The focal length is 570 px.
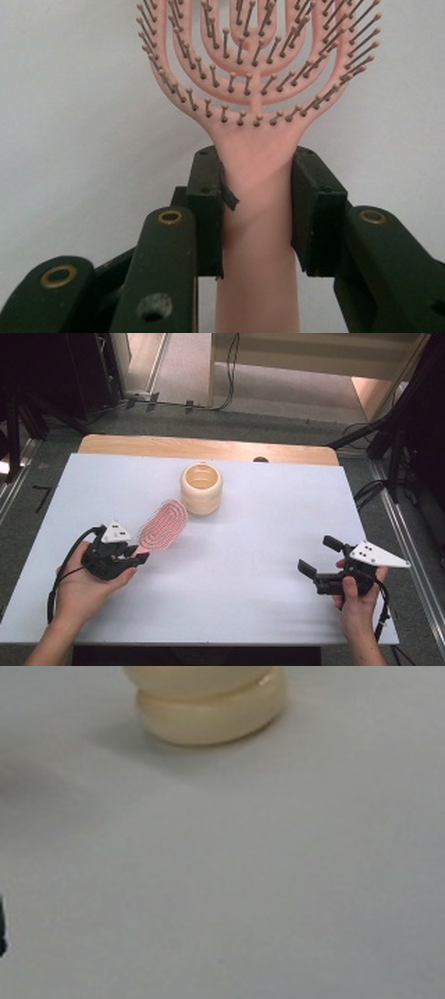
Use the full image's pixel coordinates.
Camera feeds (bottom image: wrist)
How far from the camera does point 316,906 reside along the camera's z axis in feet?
0.78

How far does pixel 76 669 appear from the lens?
20.43 inches

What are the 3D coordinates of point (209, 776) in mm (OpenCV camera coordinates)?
(-7, -33, 334)

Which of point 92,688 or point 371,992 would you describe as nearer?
point 371,992

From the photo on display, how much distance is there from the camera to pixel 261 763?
335mm

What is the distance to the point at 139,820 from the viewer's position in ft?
1.02

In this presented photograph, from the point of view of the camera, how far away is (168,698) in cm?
34.9

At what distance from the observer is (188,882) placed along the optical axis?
263 mm

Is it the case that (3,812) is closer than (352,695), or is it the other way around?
(3,812)

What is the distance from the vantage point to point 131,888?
26.7 centimetres

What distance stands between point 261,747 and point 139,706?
87 mm

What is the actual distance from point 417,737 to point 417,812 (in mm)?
75

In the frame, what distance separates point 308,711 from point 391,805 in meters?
0.12

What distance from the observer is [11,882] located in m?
0.29

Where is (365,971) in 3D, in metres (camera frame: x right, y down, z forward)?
(0.053, 0.051, 0.207)

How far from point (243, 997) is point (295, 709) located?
0.761 feet

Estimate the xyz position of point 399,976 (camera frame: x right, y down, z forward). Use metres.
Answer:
(0.064, 0.052, 0.202)

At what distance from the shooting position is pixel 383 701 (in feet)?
1.22

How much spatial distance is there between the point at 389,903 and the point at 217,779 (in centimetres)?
13.6

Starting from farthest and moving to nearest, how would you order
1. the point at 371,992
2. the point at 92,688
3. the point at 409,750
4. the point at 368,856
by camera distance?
the point at 92,688, the point at 409,750, the point at 368,856, the point at 371,992

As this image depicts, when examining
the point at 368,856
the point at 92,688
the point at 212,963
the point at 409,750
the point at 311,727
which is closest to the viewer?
the point at 212,963

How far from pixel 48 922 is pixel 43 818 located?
0.294 feet
